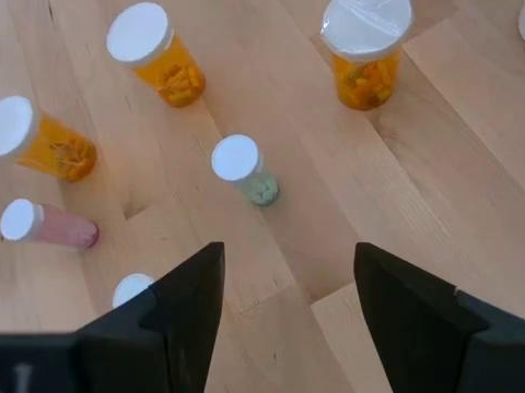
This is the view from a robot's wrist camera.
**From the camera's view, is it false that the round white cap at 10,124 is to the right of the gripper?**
yes

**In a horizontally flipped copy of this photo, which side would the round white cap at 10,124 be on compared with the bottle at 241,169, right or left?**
right

